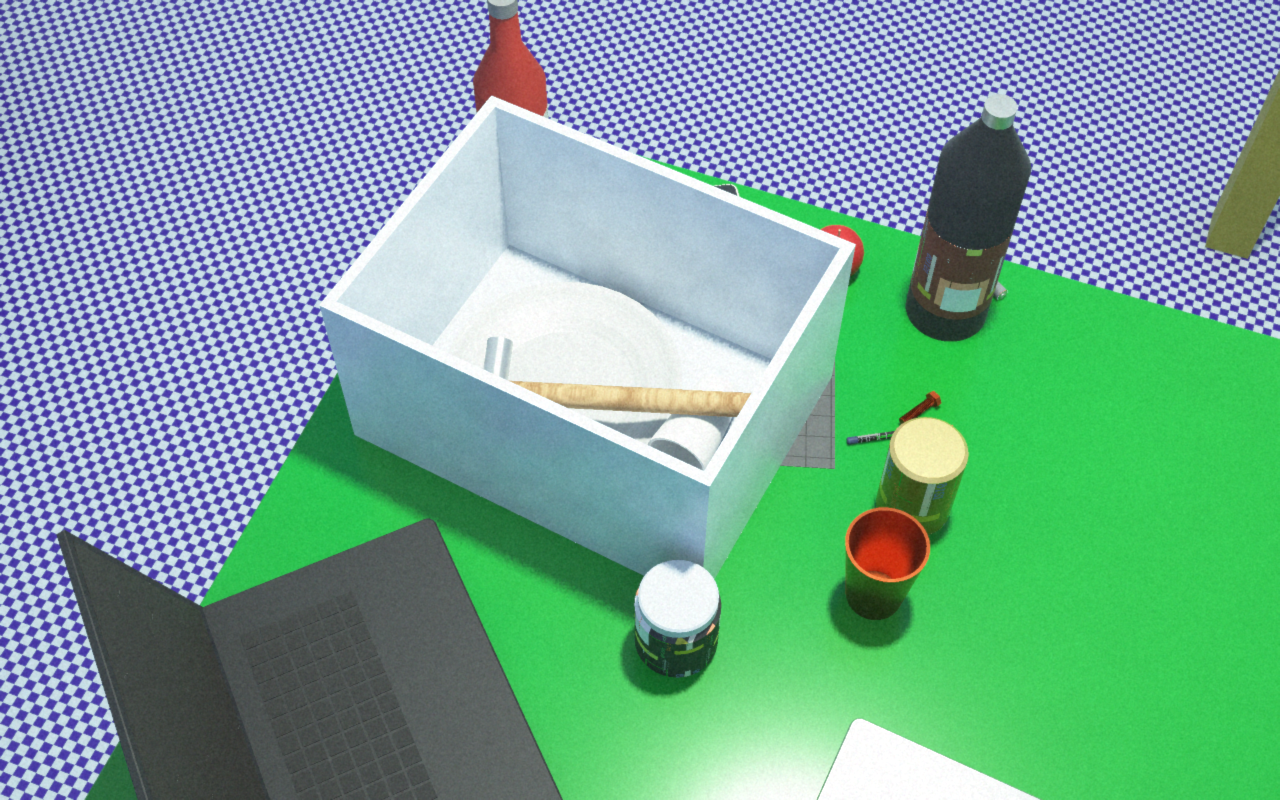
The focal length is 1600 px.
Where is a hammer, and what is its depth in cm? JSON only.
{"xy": [618, 395], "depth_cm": 157.5}
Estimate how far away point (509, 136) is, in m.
1.620
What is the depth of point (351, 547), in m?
1.566
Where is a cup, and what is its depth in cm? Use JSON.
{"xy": [883, 555], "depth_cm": 152.8}
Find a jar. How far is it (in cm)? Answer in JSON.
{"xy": [677, 618], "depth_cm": 141.7}
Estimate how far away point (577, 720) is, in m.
1.467
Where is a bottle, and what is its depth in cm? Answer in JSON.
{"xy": [969, 225], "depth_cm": 155.0}
